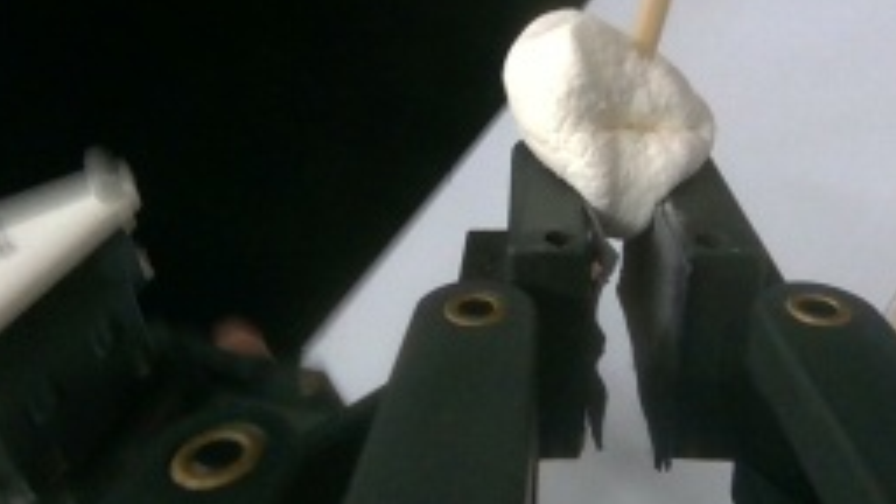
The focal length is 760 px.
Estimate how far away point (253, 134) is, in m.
0.950
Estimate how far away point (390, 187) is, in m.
1.045
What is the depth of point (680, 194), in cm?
9.1
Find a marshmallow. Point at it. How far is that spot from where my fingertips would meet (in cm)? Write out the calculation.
Where the fingertips would meet: at (587, 194), depth ≈ 11.2 cm
Marshmallow: at (614, 117), depth ≈ 9.5 cm
Ahead = object depth - fingertip depth = 9.5 - 11.2 = -1.7 cm
Right of the fingertips ≈ 0.2 cm
Down from the fingertips ≈ -1.1 cm
Distance = sqrt(ahead^2 + right^2 + down^2) = sqrt((-1.7)^2 + 0.2^2 + (-1.1)^2) = 2.0 cm
